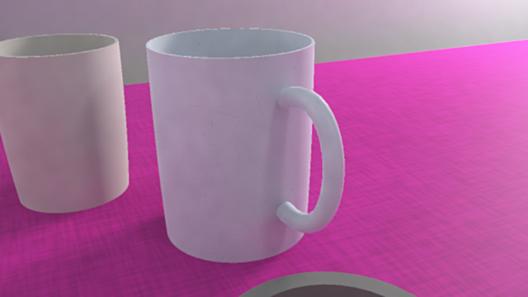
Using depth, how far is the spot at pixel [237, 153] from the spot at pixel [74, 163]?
Roughly 12.5 cm
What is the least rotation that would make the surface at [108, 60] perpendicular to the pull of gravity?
Roughly 90°
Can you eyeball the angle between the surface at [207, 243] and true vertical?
Roughly 3°
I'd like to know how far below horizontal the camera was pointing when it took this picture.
Roughly 22°
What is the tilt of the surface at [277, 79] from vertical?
Roughly 0°
